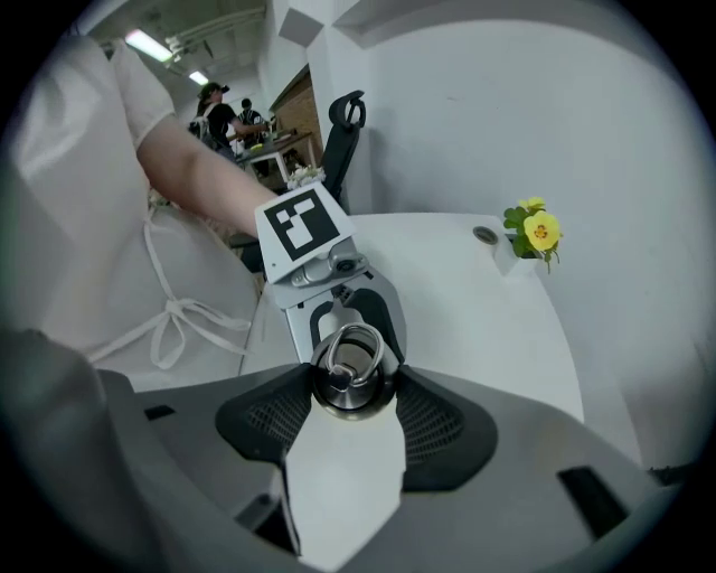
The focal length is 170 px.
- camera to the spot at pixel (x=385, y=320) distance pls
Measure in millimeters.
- The camera is 177 millimeters from the spot at pixel (x=385, y=320).
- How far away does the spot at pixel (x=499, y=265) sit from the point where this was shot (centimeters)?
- About 29.1 centimeters from the camera.
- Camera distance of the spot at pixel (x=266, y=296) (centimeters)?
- Looks like 32.4 centimeters.
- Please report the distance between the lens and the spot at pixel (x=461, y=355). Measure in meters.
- I'd say 0.222 meters.
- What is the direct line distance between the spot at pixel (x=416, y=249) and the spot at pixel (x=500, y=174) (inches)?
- The distance is about 16.5 inches.
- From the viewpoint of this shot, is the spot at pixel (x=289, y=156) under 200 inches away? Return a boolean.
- true
